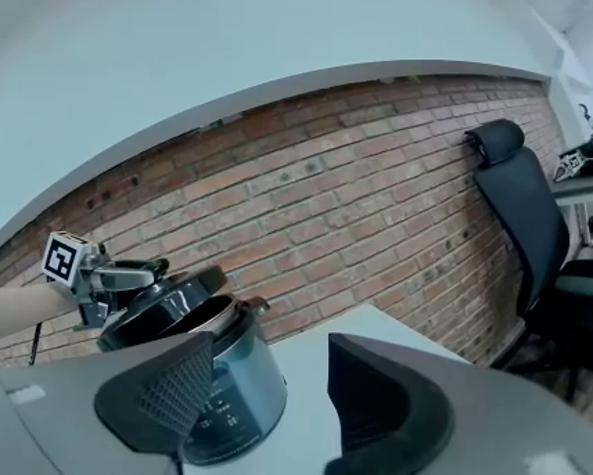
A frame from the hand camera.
lid (x, y): <161, 301>
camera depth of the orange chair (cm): no orange chair in this image
pixel <298, 63> distance from lens (cm): 47.9
direct distance pixel <441, 172>–pixel <281, 54> (cm): 67.1
distance from camera to the cooker at pixel <226, 399> (cm): 20.8
